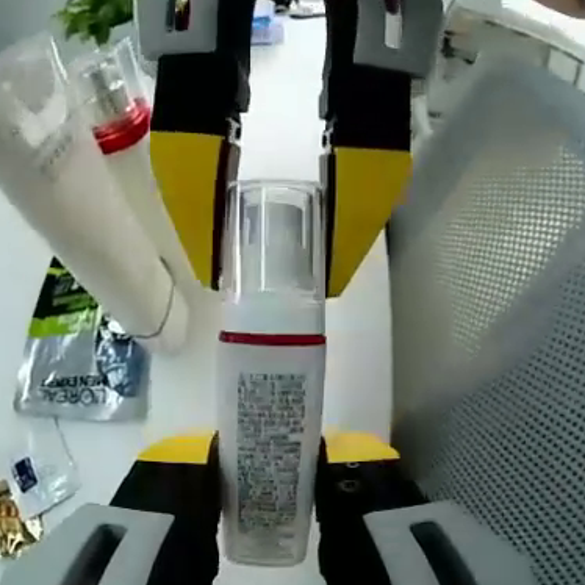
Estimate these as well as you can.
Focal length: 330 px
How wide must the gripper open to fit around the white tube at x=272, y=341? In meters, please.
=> around 0.03 meters
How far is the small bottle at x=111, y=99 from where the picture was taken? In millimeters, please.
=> around 121 millimeters
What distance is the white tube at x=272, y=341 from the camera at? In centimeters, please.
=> around 8 centimeters
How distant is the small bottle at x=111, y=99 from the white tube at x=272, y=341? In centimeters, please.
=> around 13 centimeters
